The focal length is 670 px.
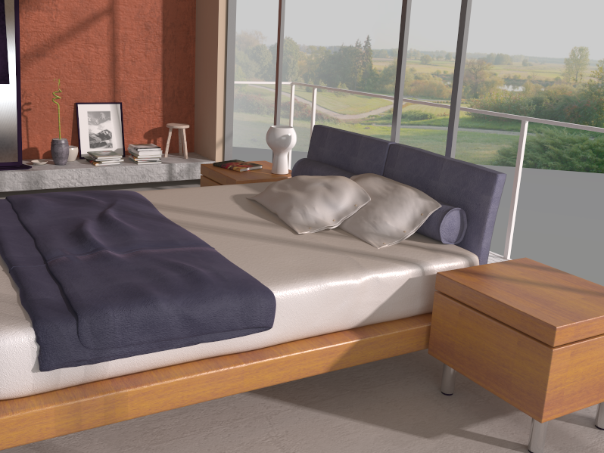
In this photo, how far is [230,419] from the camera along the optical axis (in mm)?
2759

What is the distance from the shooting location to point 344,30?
22.6 m

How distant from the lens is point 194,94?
282 inches

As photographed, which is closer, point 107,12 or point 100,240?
point 100,240

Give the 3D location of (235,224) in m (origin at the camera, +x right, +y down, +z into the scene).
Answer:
(-0.35, -0.01, 3.50)

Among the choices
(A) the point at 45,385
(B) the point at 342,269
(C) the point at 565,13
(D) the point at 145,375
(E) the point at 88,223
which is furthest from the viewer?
(C) the point at 565,13

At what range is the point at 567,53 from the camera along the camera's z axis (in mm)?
21815

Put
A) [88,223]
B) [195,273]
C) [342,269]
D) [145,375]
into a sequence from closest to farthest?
[145,375]
[195,273]
[342,269]
[88,223]

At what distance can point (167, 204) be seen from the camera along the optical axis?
12.5 feet

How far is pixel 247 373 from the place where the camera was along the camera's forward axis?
2.60 m

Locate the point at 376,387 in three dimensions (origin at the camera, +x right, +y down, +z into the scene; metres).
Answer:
(0.34, 0.73, 3.09)

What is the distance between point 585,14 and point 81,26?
19.3m

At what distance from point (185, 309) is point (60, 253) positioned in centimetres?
72

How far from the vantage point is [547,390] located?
2.50m

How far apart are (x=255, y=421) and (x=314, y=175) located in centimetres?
187

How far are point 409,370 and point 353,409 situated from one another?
0.48 metres

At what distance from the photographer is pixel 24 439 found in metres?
2.20

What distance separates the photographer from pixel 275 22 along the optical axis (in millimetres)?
22883

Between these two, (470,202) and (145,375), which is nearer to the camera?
(145,375)

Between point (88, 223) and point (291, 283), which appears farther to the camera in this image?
point (88, 223)

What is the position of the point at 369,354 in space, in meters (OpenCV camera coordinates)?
(0.29, 0.55, 2.91)

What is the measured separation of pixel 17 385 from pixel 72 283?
0.43 m

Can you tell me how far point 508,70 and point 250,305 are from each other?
2155cm
